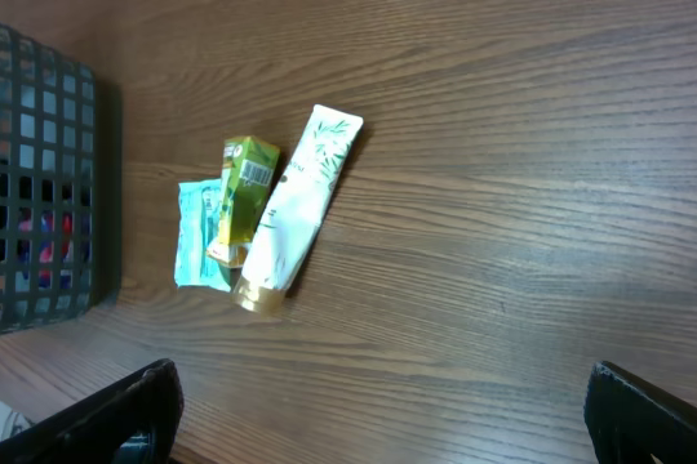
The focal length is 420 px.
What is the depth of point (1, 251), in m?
0.49
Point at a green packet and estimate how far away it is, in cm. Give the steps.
Position in the image: (253, 155)
Edges: (244, 243), (253, 136)
Apparent size = √((253 − 244)² + (243 − 136)²) = 107 px
True size ≈ 10.8 cm
Depth = focal length × true size / apparent size = 420 × 10.8 / 107 = 42.4 cm
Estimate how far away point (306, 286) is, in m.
0.44
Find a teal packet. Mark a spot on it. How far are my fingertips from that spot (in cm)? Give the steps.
Where the fingertips would meet: pixel (379, 383), depth ≈ 9.5 cm
Teal packet: pixel (199, 271), depth ≈ 46.6 cm
Forward = object depth − fingertip depth = 46.6 − 9.5 = 37.1 cm
Right of the fingertips ≈ -20.2 cm
Down from the fingertips ≈ 1.1 cm
Distance = √(forward² + right² + down²) = √(37.1² + (-20.2)² + 1.1²) = 42.3 cm
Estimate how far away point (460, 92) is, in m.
0.37
